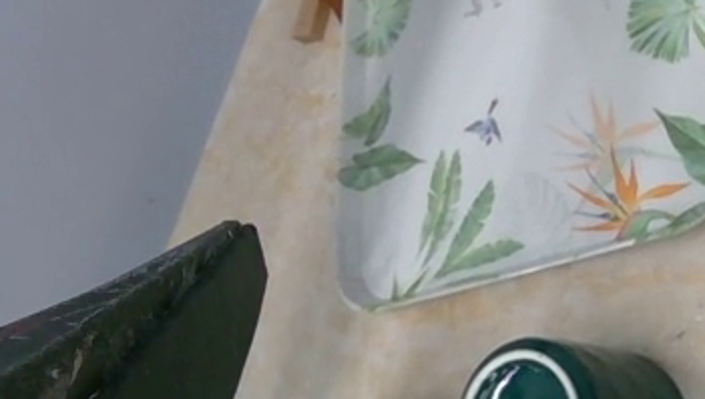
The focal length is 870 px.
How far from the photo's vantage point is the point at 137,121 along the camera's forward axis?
2.821 ft

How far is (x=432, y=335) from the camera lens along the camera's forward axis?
22.30 inches

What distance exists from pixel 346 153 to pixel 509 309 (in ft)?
0.632

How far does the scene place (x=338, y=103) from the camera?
68.4 cm

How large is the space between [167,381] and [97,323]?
1.8 centimetres

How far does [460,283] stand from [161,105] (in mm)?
426

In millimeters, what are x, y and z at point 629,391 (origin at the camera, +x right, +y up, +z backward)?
(128, -90, -394)

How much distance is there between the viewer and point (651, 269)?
1.503 feet

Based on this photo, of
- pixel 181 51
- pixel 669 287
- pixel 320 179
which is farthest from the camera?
pixel 181 51

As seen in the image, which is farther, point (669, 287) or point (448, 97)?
point (448, 97)

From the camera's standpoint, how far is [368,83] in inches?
26.50

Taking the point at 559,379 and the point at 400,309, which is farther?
the point at 400,309

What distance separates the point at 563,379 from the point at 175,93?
23.07 inches

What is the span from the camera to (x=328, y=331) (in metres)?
0.642

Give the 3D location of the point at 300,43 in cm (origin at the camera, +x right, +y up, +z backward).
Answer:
(-4.3, 13.7, -77.2)

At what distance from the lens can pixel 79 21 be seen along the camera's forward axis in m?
0.812

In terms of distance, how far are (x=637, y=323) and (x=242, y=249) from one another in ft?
1.175

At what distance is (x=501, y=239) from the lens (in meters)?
0.536

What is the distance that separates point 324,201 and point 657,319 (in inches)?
12.04

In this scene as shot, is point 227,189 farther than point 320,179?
Yes

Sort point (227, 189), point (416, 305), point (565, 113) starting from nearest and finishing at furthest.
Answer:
1. point (565, 113)
2. point (416, 305)
3. point (227, 189)

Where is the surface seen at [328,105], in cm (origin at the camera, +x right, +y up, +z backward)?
(-1.7, 7.7, -71.5)

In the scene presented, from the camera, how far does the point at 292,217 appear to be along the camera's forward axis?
2.329 feet
